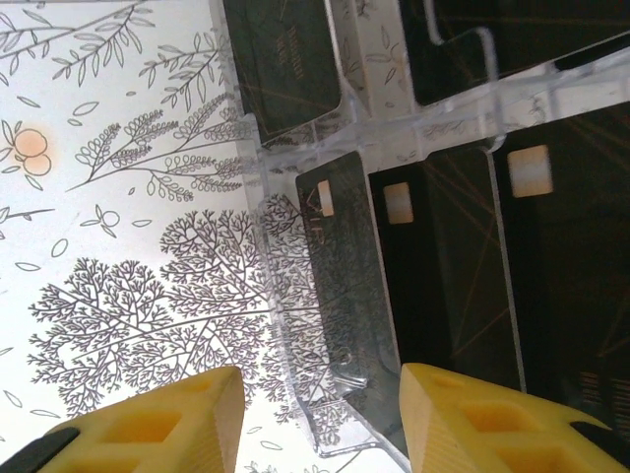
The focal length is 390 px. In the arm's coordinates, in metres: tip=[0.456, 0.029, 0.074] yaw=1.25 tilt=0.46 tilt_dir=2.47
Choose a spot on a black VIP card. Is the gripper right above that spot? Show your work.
Black VIP card: pixel (281, 38)
Where the gripper would land: (295, 326)
Error right in the picture ≈ -0.007 m
Error up in the picture ≈ 0.094 m
Picture right, in the arm's axes = (cos(yaw), sin(yaw)) = (cos(1.25), sin(1.25)) = (0.315, 0.949)
Picture up, in the arm's axes = (-sin(yaw), cos(yaw)) = (-0.949, 0.315)
Move = error right × picture right + error up × picture up = -0.007 × (0.315, 0.949) + 0.094 × (-0.949, 0.315) = (-0.091, 0.023) m
Goal = tip + move = (0.456, 0.029) + (-0.091, 0.023) = (0.365, 0.052) m
Distance to move = √((-0.091)² + 0.023²) = 0.094 m
Lined up (within 0.02 m)? 0.094 ≥ 0.02, so no
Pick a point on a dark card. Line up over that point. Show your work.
Dark card: pixel (434, 204)
Where the gripper would land: (295, 326)
Error right in the picture ≈ 0.030 m
Error up in the picture ≈ 0.043 m
Picture right, in the arm's axes = (cos(yaw), sin(yaw)) = (cos(1.25), sin(1.25)) = (0.315, 0.949)
Picture up, in the arm's axes = (-sin(yaw), cos(yaw)) = (-0.949, 0.315)
Move = error right × picture right + error up × picture up = 0.030 × (0.315, 0.949) + 0.043 × (-0.949, 0.315) = (-0.031, 0.042) m
Goal = tip + move = (0.456, 0.029) + (-0.031, 0.042) = (0.425, 0.071) m
Distance to move = √((-0.031)² + 0.042²) = 0.052 m
Lined up already (within 0.02 m)? 0.052 ≥ 0.02, so no
